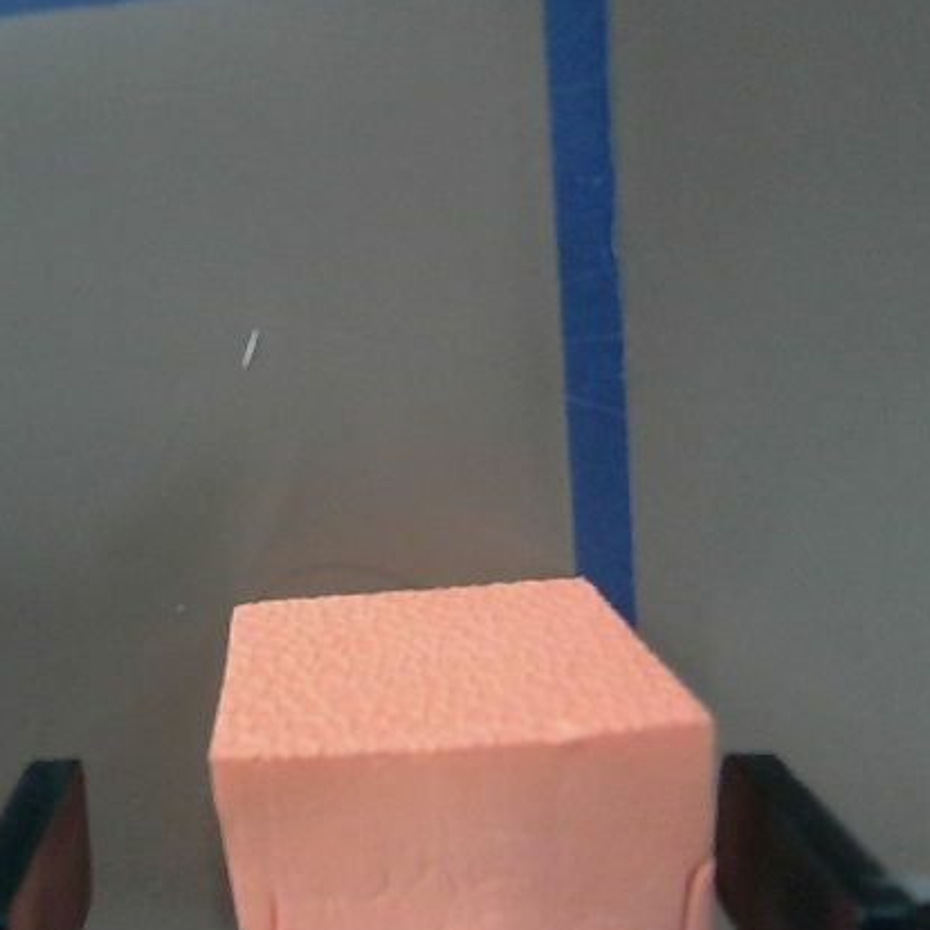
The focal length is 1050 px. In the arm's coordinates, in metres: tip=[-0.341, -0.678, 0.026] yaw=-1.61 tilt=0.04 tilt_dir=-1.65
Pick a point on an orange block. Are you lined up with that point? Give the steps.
Orange block: pixel (463, 778)
Where the gripper would land: (399, 783)
Offset right in the picture ≈ 0.004 m
Offset up in the picture ≈ 0.018 m
Picture right, in the arm's axes = (cos(yaw), sin(yaw)) = (cos(-1.61), sin(-1.61)) = (-0.039, -0.999)
Picture up, in the arm's axes = (-sin(yaw), cos(yaw)) = (0.999, -0.039)
Move = offset right * picture right + offset up * picture up = 0.004 * (-0.039, -0.999) + 0.018 * (0.999, -0.039) = (0.018, -0.005) m
New position = tip + move = (-0.341, -0.678) + (0.018, -0.005) = (-0.323, -0.683) m
Length of the move = sqrt(0.018^2 + (-0.005)^2) = 0.019 m
Lined up (within 0.02 m)? 0.019 < 0.02, so yes
